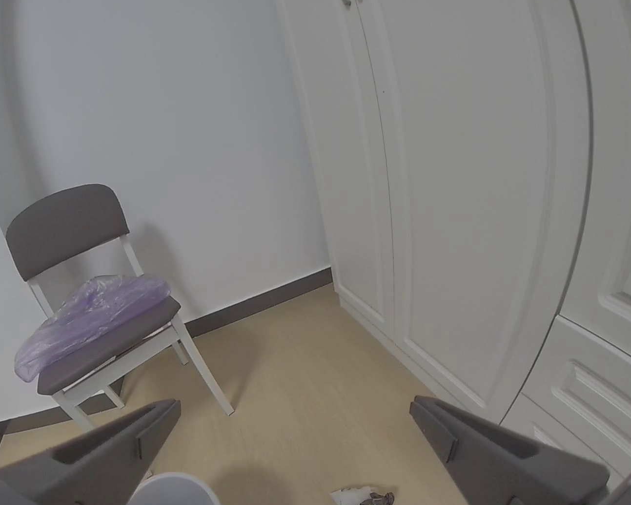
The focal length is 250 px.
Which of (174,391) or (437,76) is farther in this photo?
(174,391)

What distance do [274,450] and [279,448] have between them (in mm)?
17

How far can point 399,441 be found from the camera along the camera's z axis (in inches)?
21.54

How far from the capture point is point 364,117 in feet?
1.878

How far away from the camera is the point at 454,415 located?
7.0 cm

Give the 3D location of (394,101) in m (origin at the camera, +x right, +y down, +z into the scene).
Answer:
(0.163, -0.307, 0.472)

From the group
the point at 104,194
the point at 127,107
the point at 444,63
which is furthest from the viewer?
the point at 127,107

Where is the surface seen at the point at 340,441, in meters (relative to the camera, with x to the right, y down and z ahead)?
(0.079, 0.506, 0.576)

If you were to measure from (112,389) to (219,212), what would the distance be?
0.860 meters

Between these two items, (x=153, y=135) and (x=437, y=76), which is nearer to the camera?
(x=437, y=76)

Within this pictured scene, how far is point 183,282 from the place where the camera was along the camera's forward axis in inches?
39.62

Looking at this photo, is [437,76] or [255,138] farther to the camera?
[255,138]

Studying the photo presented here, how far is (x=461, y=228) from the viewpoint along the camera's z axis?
43.5 cm

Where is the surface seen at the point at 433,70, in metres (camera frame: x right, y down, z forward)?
(0.203, -0.310, 0.362)

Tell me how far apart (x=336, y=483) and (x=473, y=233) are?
63.2 centimetres

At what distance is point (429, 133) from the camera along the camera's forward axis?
428 mm

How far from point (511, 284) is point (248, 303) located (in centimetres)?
104.9

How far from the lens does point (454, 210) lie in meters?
0.438

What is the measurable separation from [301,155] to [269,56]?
1.466ft

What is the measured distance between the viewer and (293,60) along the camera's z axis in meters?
0.739

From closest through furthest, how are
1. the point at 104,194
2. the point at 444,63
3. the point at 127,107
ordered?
the point at 444,63
the point at 104,194
the point at 127,107

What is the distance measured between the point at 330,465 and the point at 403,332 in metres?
0.419

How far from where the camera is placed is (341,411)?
661 mm
